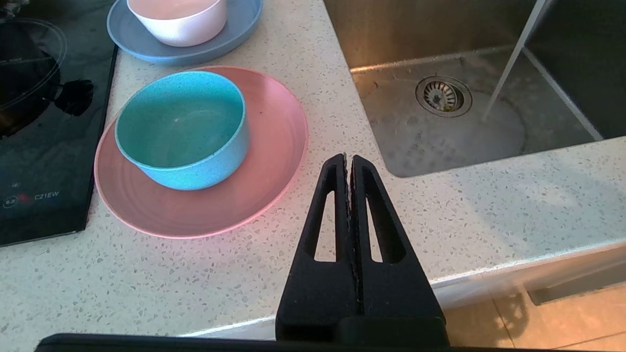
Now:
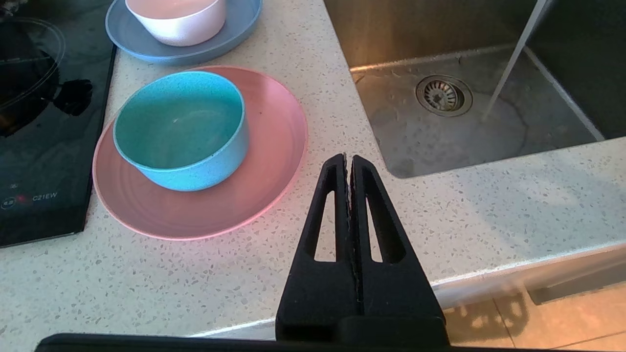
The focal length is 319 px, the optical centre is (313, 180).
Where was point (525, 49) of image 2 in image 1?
[524, 50]
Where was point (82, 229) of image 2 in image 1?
[83, 227]
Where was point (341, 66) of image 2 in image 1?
[341, 67]
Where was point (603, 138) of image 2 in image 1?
[602, 137]
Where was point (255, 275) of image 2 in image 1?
[256, 273]
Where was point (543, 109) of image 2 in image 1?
[542, 109]
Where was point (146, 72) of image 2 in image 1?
[147, 72]
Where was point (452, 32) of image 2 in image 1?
[452, 33]
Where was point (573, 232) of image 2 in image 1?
[571, 231]
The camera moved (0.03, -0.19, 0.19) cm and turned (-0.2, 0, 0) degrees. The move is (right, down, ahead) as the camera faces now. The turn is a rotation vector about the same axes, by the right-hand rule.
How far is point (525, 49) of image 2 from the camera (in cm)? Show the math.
Match in image 1: (524, 50)
Lens distortion: small
With the camera's turn undone = (524, 50) rotated by (0.2, 0, 0) degrees = (524, 49)
Parallax in x = 524 - 525 = -1 px, too small to triangulate
Depth ~ 73.4 cm
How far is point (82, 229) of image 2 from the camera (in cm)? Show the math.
Match in image 1: (83, 227)
Lens distortion: small
With the camera's turn undone = (83, 227) rotated by (0.2, 0, 0) degrees = (83, 226)
Parallax in y = 226 - 229 = -3 px, too small to triangulate
Depth ~ 29.0 cm
